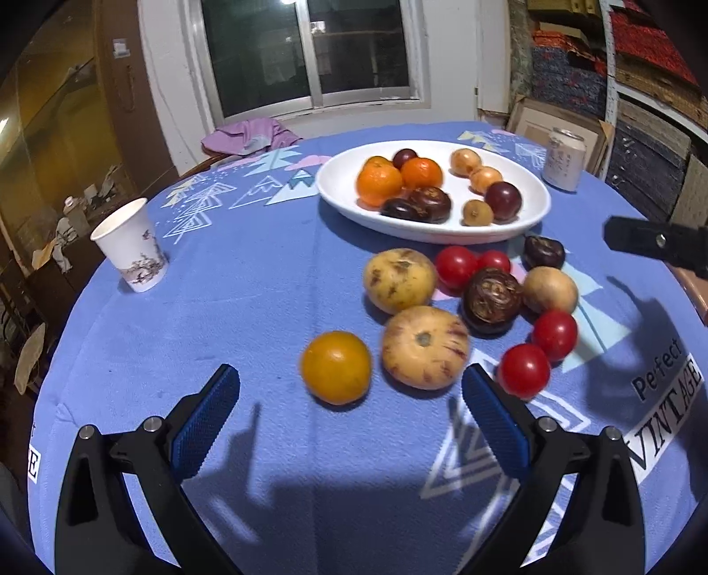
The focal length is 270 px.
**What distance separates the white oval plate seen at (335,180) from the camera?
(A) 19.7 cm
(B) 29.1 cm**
B

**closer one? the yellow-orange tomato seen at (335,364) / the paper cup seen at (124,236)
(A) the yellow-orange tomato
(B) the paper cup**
A

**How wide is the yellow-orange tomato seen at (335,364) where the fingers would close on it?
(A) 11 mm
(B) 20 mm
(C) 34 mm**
C

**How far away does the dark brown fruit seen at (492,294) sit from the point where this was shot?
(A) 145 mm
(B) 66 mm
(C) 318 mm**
A

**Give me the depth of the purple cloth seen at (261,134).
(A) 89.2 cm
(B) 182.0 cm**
A

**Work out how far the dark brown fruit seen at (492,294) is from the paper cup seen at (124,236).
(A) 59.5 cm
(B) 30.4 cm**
B

